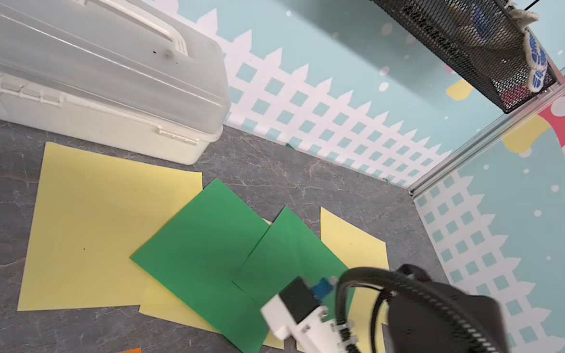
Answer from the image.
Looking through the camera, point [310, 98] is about 67 centimeters away.
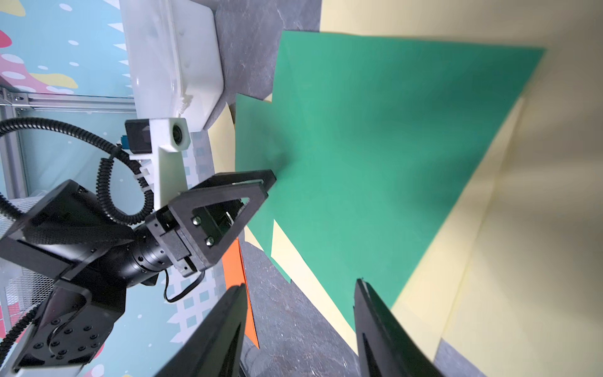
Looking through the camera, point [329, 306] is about 20 centimeters away.
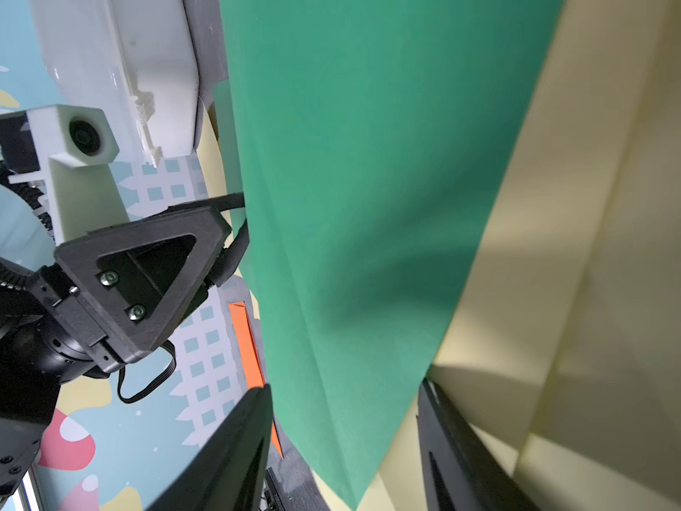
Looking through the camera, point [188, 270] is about 15 centimeters away.
